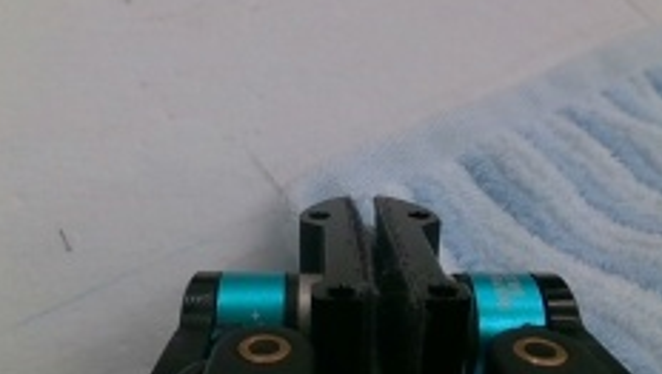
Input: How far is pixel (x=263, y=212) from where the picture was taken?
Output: ~5.0 inches.
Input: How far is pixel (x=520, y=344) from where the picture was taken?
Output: ~2.8 inches.
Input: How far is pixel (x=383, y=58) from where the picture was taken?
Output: ~6.5 inches.
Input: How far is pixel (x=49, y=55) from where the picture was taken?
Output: ~5.5 inches.
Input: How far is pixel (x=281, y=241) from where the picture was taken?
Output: ~4.9 inches.
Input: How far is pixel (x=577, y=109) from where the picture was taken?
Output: ~6.7 inches.
